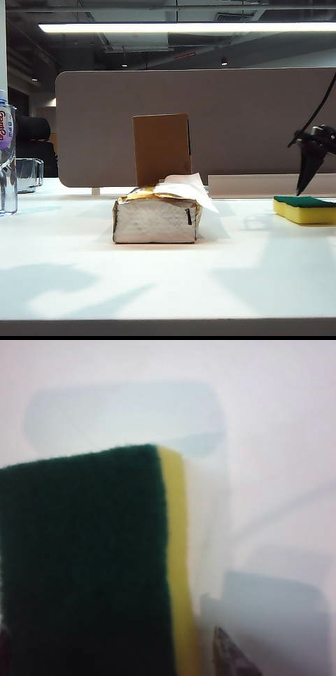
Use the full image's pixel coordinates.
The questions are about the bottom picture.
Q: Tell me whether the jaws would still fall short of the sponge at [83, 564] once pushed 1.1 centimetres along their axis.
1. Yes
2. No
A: 1. Yes
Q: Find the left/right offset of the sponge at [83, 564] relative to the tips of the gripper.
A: left by 13 millimetres
